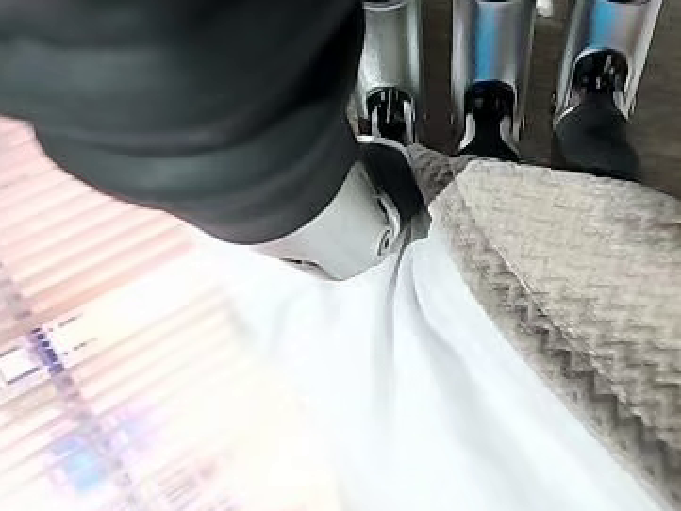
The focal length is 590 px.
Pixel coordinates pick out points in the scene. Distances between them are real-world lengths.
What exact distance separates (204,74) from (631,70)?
101 mm

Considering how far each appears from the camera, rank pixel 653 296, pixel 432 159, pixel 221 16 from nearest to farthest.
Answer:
pixel 221 16, pixel 653 296, pixel 432 159

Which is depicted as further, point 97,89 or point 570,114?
point 570,114

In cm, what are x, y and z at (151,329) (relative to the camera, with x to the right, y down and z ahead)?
(-29.0, 11.6, 96.0)

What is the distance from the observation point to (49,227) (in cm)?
97.4

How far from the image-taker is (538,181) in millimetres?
101

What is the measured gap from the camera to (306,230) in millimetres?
86

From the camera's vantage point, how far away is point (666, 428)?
0.07 metres

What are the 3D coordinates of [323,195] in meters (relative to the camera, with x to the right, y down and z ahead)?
(-0.002, -0.008, 0.084)

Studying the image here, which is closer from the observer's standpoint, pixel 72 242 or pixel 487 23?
pixel 487 23

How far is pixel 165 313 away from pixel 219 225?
36.66 inches

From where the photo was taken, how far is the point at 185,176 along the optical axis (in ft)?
0.22

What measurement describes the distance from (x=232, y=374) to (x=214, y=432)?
0.09 meters

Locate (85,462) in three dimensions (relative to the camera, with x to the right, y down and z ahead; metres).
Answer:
(-0.359, 0.297, 0.884)

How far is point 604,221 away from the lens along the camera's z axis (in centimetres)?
8.6

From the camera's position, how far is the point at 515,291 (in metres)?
0.09

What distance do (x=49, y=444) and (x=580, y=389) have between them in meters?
0.95

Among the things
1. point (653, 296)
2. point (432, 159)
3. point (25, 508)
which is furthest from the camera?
point (25, 508)

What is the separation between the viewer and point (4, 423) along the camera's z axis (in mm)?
880

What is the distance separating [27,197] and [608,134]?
1015mm

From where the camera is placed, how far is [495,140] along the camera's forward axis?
0.445 ft

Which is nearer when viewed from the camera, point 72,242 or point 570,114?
point 570,114

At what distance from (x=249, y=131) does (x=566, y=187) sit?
0.06m
